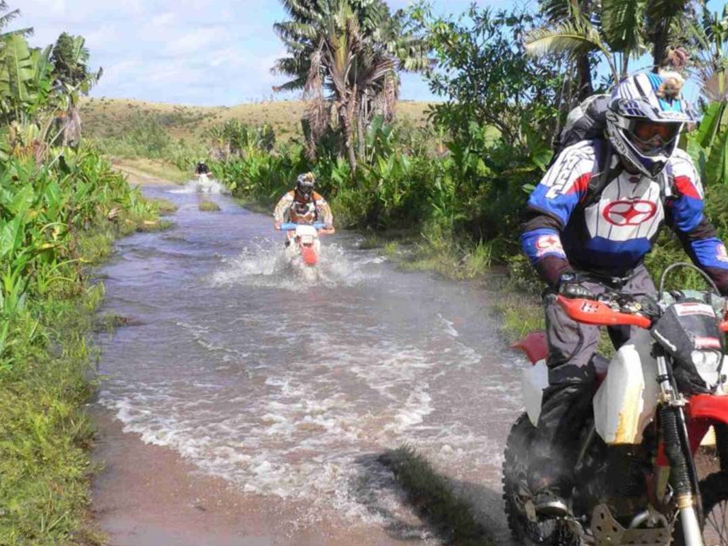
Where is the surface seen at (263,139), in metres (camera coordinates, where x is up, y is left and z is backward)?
(7.67, 5.75, -48.23)

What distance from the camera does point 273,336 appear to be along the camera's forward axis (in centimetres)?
864

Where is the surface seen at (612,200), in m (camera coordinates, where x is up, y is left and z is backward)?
(0.30, -1.01, -3.37)

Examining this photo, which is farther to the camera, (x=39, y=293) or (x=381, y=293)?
(x=381, y=293)

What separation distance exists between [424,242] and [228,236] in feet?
18.0

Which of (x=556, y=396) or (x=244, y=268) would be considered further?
(x=244, y=268)

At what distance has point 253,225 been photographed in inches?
832

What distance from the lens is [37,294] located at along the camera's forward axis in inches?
346

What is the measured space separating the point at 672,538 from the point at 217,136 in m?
50.1

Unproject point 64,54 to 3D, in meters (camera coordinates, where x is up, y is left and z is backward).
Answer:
(11.62, 15.95, -45.04)

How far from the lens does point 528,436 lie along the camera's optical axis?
12.3ft

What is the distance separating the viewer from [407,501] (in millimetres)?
4592

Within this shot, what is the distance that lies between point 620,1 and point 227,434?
24.7 feet

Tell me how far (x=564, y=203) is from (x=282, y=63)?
29.9m

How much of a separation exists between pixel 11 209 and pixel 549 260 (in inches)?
261

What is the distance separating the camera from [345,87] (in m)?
22.9

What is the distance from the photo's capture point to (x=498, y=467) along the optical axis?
199 inches

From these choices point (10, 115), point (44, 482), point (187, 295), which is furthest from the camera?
point (10, 115)

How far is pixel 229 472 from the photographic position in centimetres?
505

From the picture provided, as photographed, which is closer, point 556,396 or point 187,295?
point 556,396

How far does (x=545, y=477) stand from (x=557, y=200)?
3.74 ft

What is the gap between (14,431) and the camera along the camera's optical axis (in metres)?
5.11

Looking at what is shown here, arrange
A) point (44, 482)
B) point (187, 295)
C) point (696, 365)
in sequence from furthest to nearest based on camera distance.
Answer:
point (187, 295) → point (44, 482) → point (696, 365)
